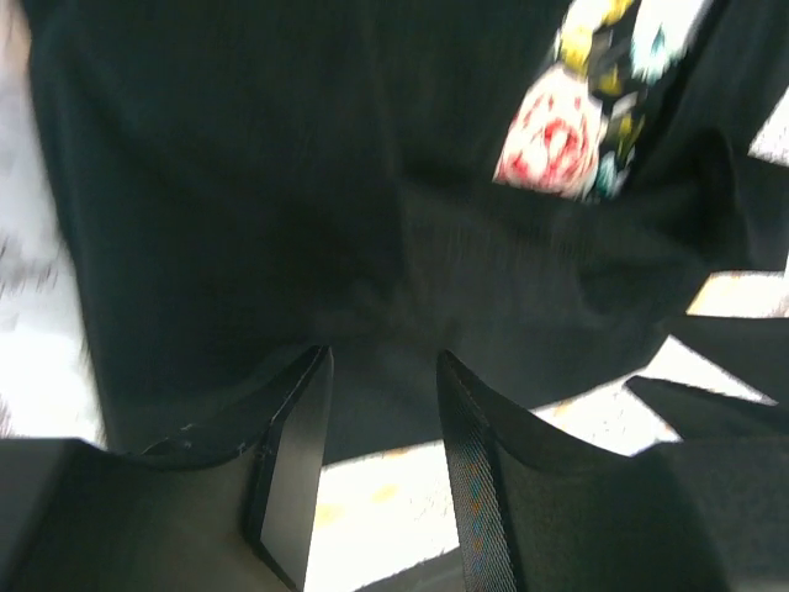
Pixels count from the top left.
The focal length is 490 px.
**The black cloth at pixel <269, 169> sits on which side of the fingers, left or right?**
left

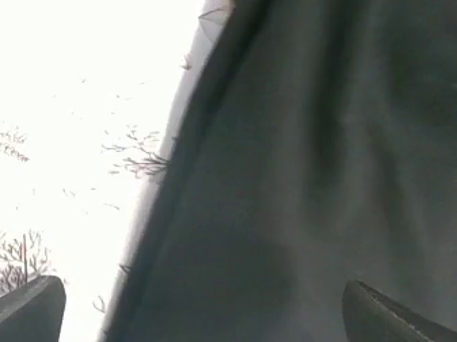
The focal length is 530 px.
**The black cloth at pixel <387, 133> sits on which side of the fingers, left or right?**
right

